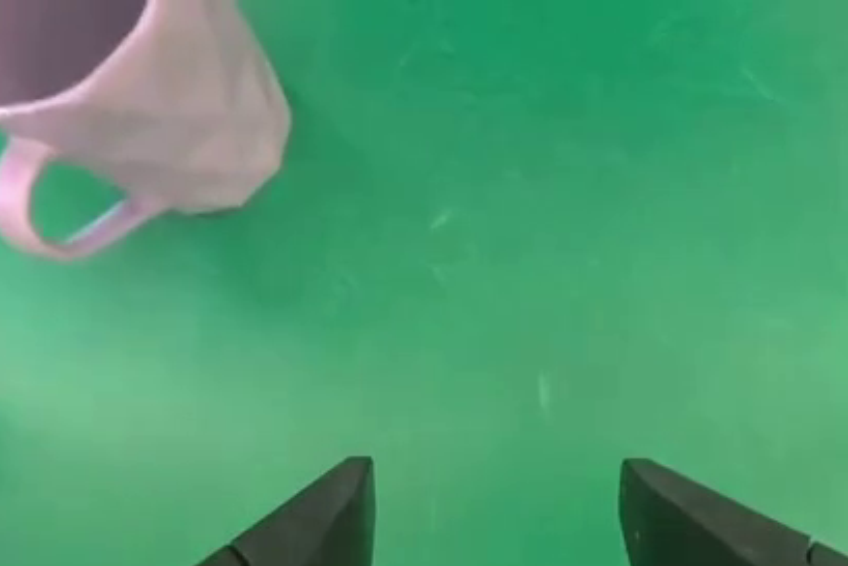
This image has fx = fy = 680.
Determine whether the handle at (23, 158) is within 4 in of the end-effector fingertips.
no
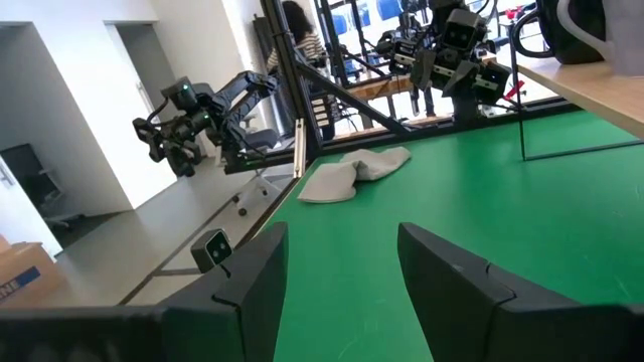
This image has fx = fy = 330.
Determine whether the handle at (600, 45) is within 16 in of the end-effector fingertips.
yes
